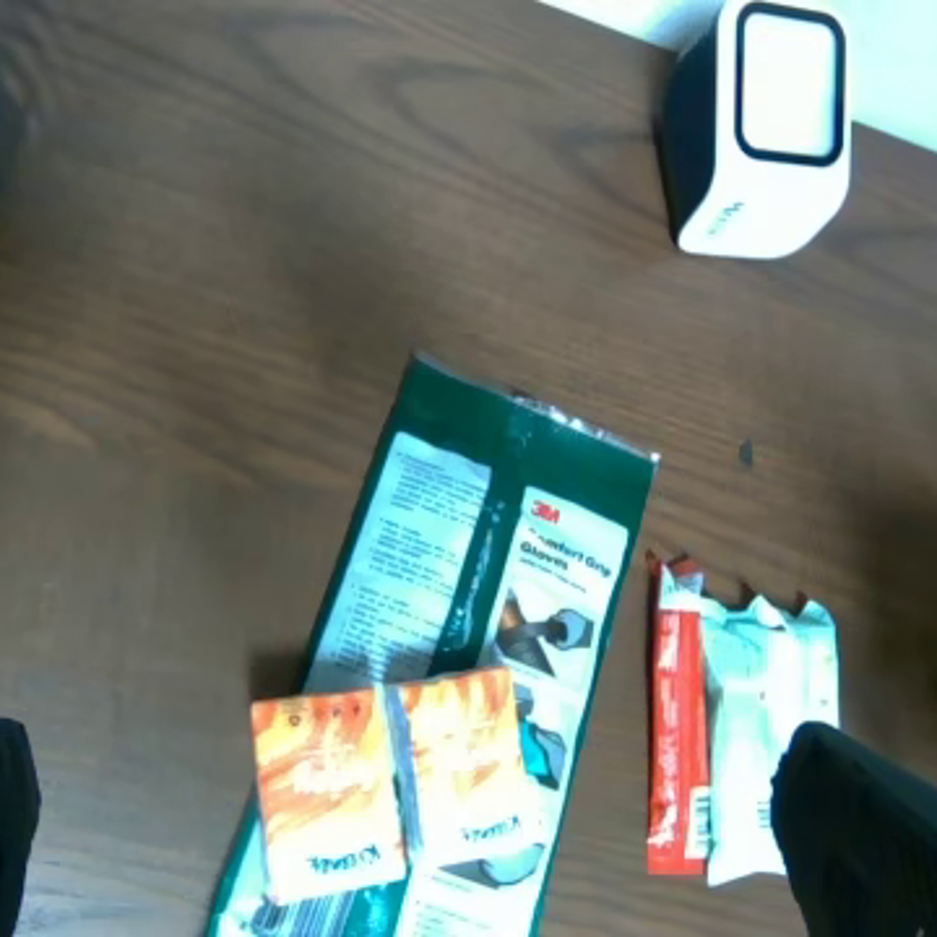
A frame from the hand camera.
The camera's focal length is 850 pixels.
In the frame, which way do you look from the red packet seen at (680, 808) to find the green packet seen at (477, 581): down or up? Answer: up
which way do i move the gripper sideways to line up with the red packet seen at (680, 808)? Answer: right
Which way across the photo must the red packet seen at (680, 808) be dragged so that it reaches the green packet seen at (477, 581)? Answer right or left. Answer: left
